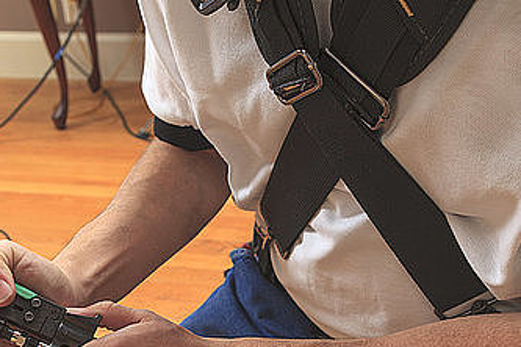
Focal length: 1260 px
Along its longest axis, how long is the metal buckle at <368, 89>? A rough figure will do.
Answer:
7 cm
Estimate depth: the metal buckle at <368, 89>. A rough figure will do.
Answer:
89 cm
